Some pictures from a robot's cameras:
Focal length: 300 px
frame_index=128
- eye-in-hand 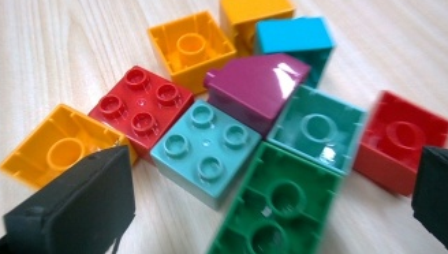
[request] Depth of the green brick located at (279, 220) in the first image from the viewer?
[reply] Approximately 0.102 m
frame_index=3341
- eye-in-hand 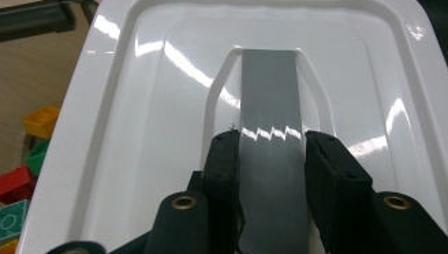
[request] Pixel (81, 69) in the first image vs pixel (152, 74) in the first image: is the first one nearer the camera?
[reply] No
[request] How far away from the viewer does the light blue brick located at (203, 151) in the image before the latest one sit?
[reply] Approximately 0.115 m
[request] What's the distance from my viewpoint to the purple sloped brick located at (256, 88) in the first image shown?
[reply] Approximately 0.116 m
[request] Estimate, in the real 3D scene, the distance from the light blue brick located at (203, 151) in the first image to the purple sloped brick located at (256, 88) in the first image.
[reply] Approximately 0.032 m
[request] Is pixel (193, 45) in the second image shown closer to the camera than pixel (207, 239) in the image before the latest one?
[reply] No
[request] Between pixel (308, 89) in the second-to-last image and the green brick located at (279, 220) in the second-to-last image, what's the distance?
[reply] Approximately 0.055 m
